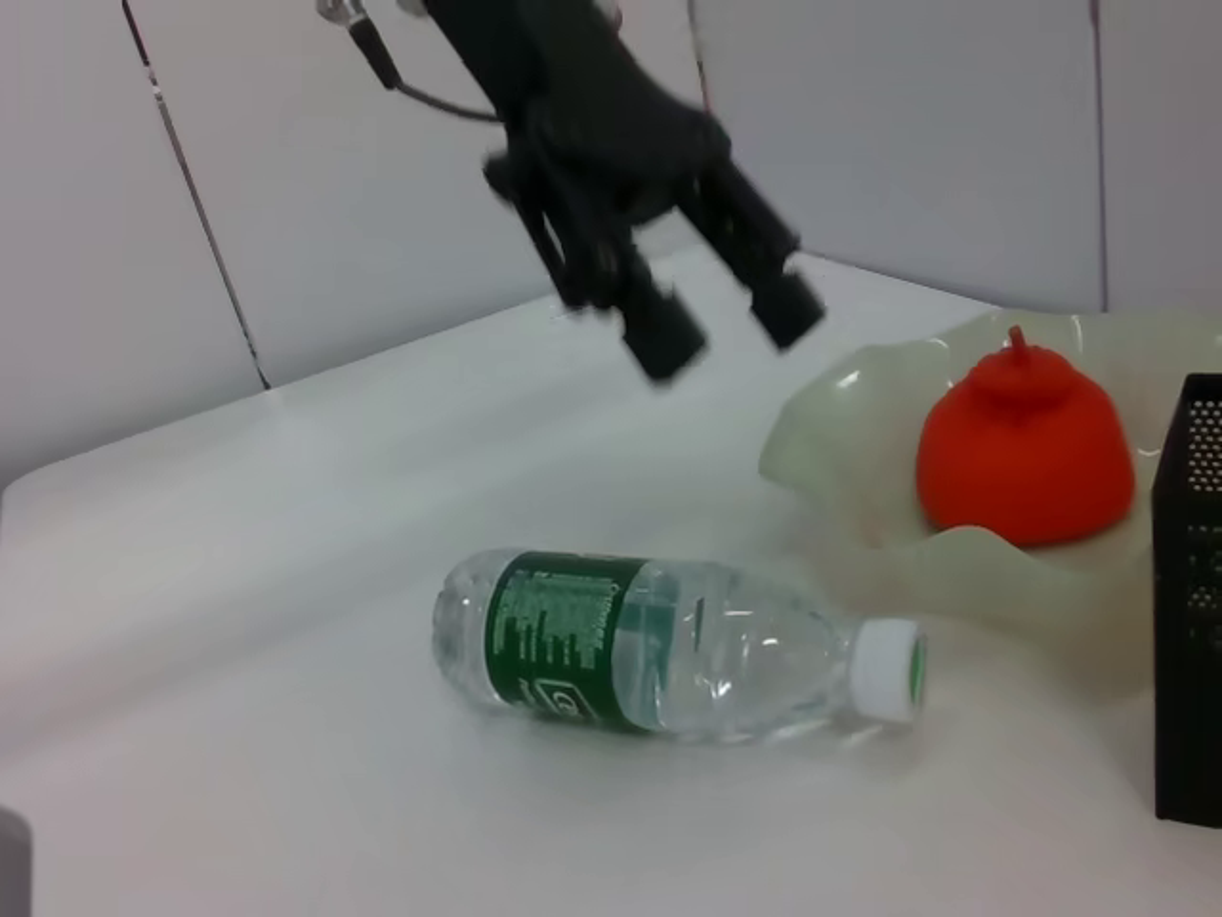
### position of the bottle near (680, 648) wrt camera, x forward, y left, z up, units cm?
(39.2, -1.9, -6.3)

